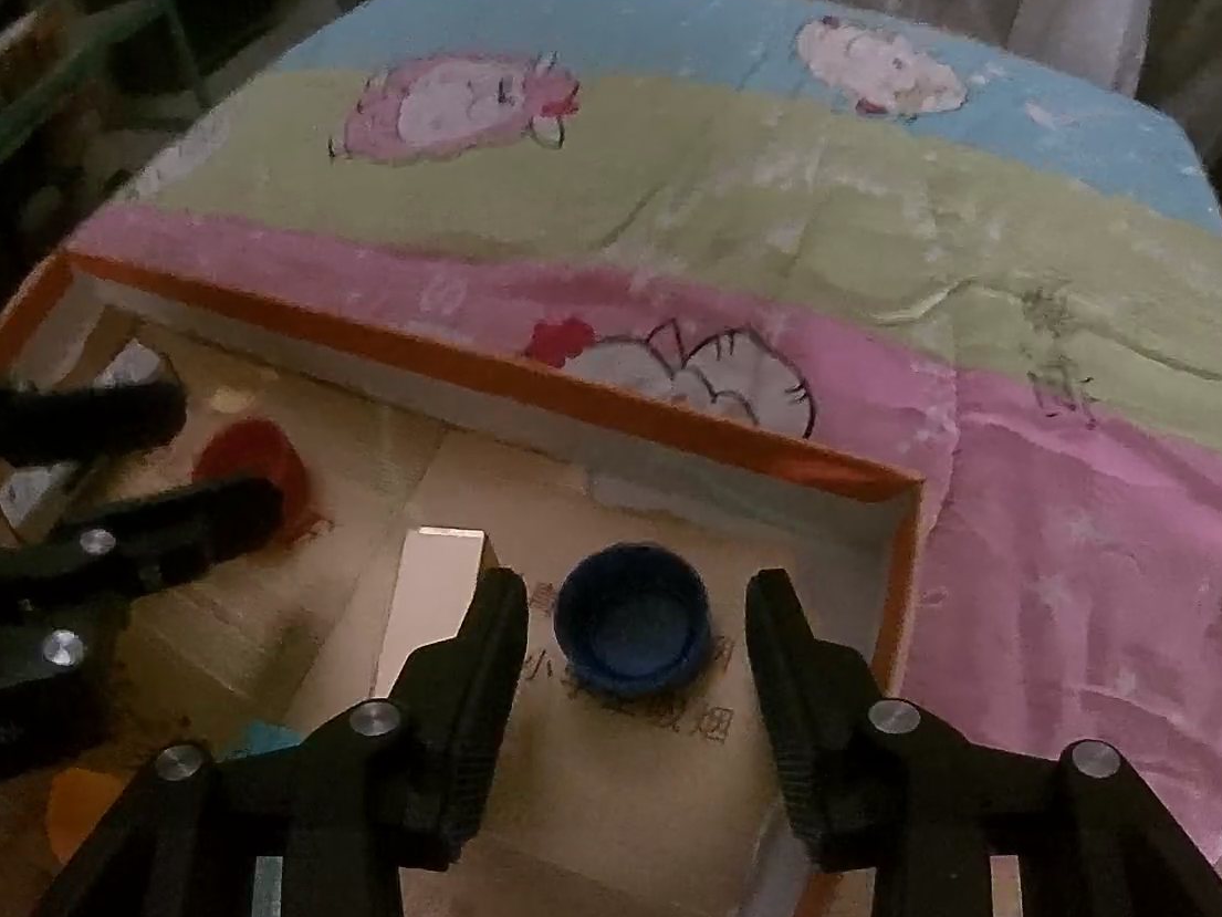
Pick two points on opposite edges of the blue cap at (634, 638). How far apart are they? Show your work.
True span ≈ 3.2 cm
Opposite edges: (619, 543), (644, 701)
Span in the image = √((644 - 619)² + (701 - 543)²) = 160 px
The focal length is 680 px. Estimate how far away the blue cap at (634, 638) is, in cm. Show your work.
Distance from the camera = focal length · true span / span in the image = 680 · 3.2 / 160 = 13.6 cm
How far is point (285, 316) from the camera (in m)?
0.164
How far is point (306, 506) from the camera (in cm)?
15.9
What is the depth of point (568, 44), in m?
0.309
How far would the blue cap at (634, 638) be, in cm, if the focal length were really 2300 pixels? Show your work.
Distance from the camera = focal length · true span / span in the image = 2300 · 3.2 / 160 = 46.0 cm
